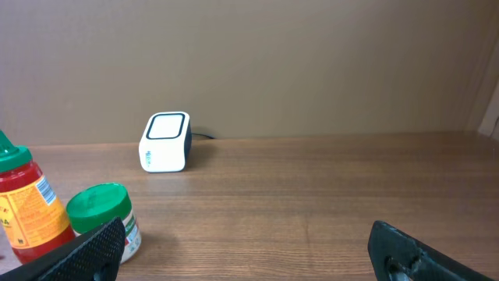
Question: Is the round green-lidded jar on the left or right of the gripper as seen in the photo? Tell me briefly.
Answer: For the round green-lidded jar, it's left.

Question: Distance from the end of the fingers to the sauce bottle, please. Tell me briefly.
Answer: 295 mm away.

Question: How far should I advance the hand so its fingertips are level with the round green-lidded jar? Tell me briefly.
Answer: Around 159 mm forward.

